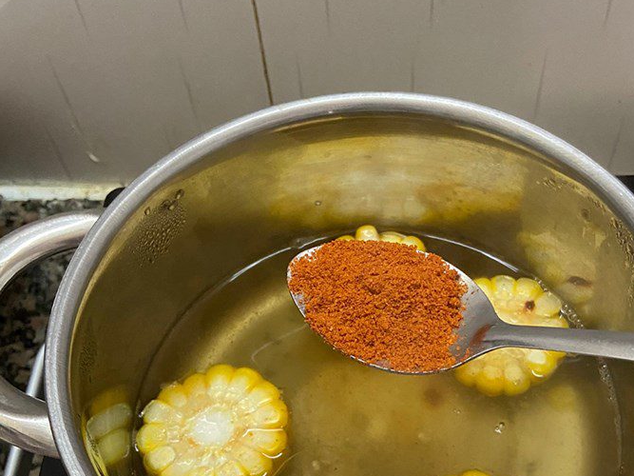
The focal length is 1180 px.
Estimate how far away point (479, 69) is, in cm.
40.8
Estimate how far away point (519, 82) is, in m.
0.41
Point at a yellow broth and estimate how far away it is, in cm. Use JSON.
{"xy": [368, 448], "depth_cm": 39.4}
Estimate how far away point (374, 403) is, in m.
0.40
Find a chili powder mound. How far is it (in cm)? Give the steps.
Pixel: (381, 302)
Edge pixels: (292, 267), (455, 334)
Size in pixels = √((455 - 292)² + (334 - 267)²) = 176 px
Physical size ≈ 5.7 cm
Distance from the camera = focal length × physical size / size in pixels = 1180 × 5.7 / 176 = 38.2 cm
